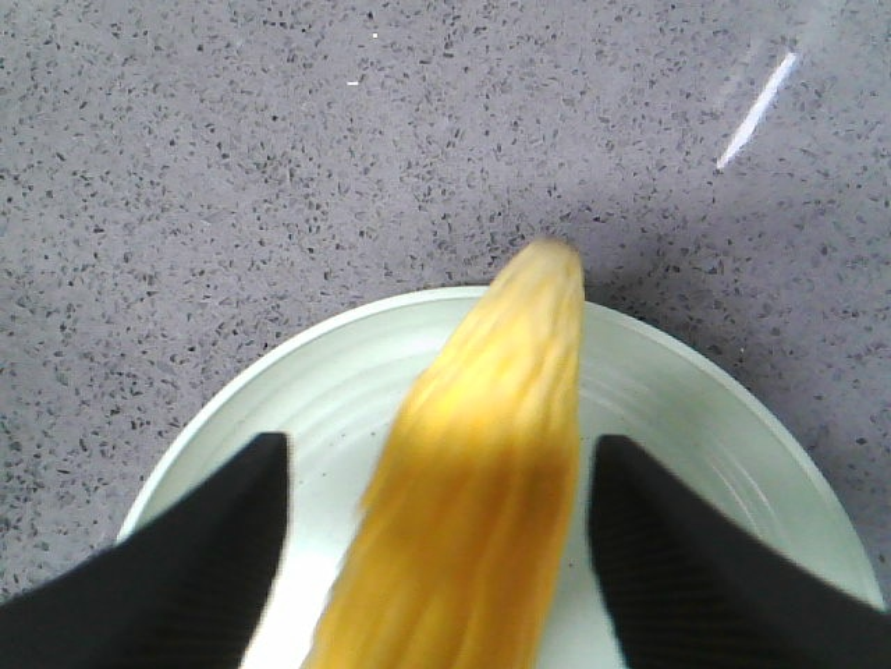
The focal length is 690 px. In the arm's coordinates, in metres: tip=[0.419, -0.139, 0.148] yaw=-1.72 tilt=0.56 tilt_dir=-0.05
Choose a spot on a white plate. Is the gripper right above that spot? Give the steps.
White plate: at (329, 389)
Where the gripper would land: (445, 485)
Error right in the picture ≈ -0.036 m
Error up in the picture ≈ 0.023 m
Picture right, in the arm's axes = (cos(yaw), sin(yaw)) = (cos(-1.72), sin(-1.72)) = (-0.149, -0.989)
Picture up, in the arm's axes = (-sin(yaw), cos(yaw)) = (0.989, -0.149)
Move = error right × picture right + error up × picture up = -0.036 × (-0.149, -0.989) + 0.023 × (0.989, -0.149) = (0.028, 0.032) m
New position = tip + move = (0.419, -0.139) + (0.028, 0.032) = (0.447, -0.107) m
Length of the move = √(0.028² + 0.032²) = 0.043 m
Lined up (within 0.02 m)? 0.043 ≥ 0.02, so no
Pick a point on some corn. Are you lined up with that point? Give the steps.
Corn: at (443, 586)
Where the gripper would land: (445, 485)
Error right in the picture ≈ 0.000 m
Error up in the picture ≈ -0.016 m
Picture right, in the arm's axes = (cos(yaw), sin(yaw)) = (cos(-1.72), sin(-1.72)) = (-0.149, -0.989)
Picture up, in the arm's axes = (-sin(yaw), cos(yaw)) = (0.989, -0.149)
Move = error right × picture right + error up × picture up = 0.000 × (-0.149, -0.989) + (-0.016) × (0.989, -0.149) = (-0.016, 0.002) m
New position = tip + move = (0.419, -0.139) + (-0.016, 0.002) = (0.403, -0.137) m
Length of the move = √((-0.016)² + 0.002²) = 0.016 m
Lined up (within 0.02 m)? 0.016 < 0.02, so yes
